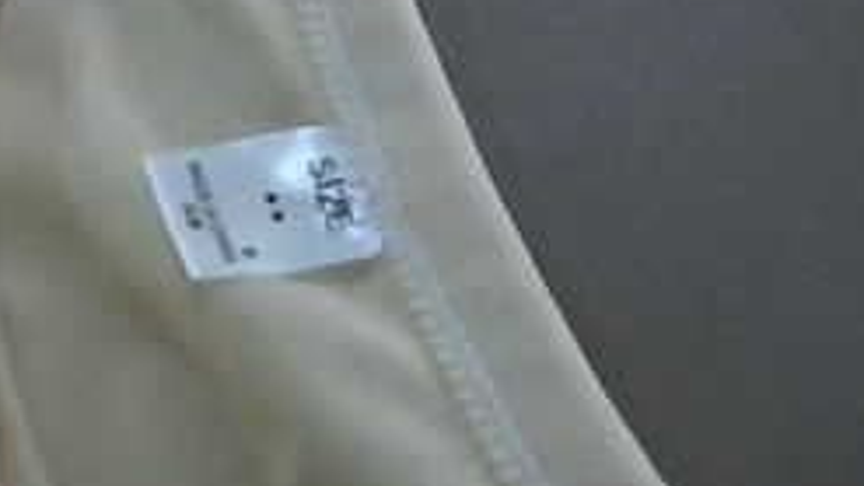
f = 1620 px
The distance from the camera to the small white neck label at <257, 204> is 203 mm.
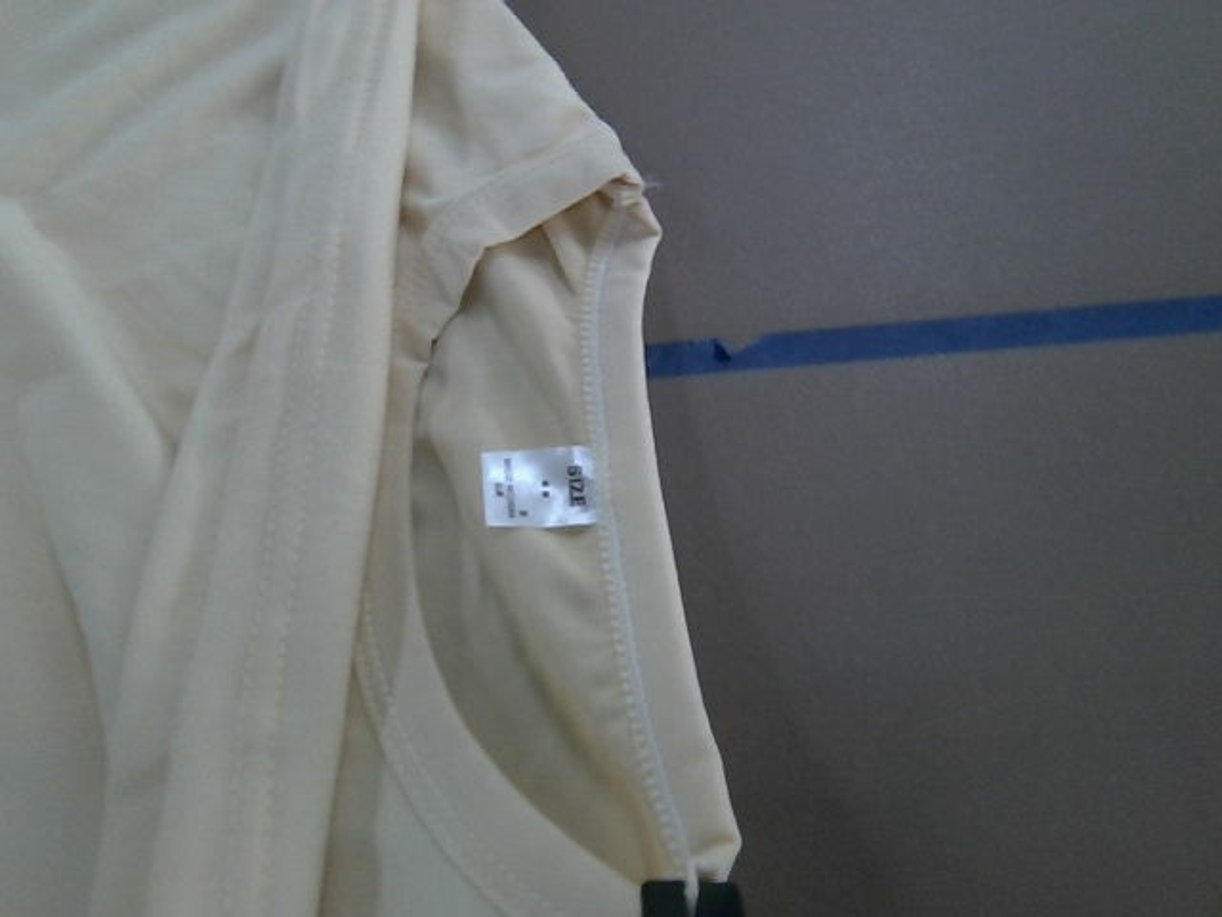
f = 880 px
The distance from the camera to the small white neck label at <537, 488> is 212 mm.
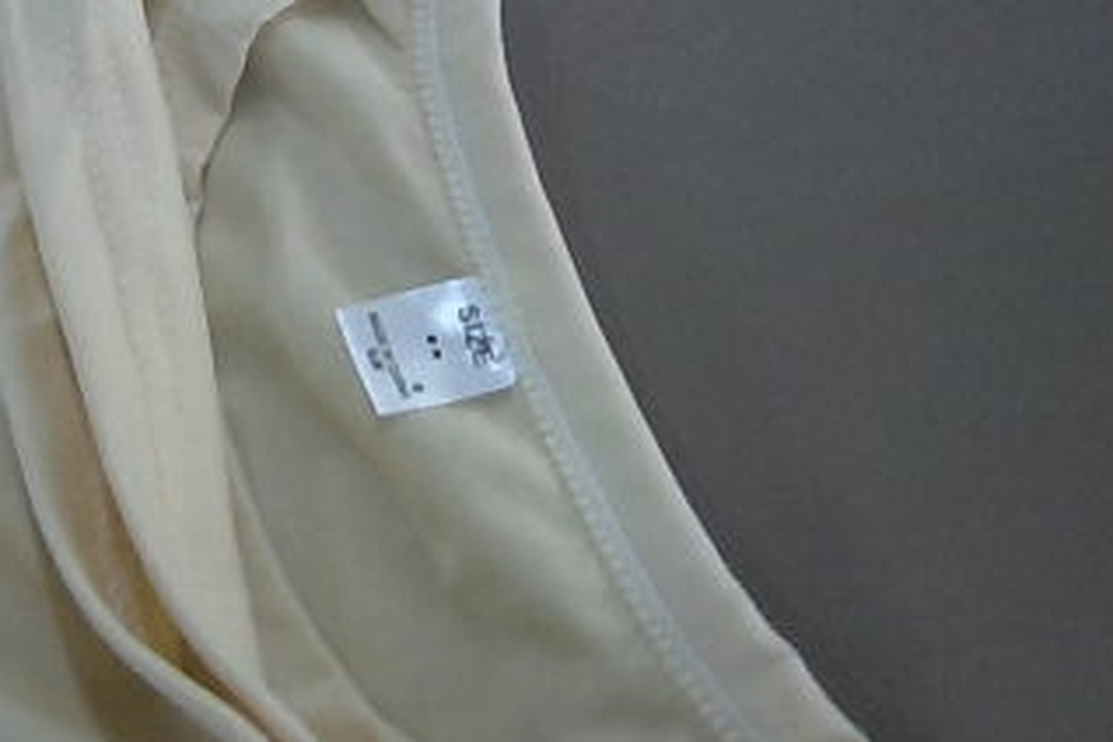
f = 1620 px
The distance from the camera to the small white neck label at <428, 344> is 268 mm.
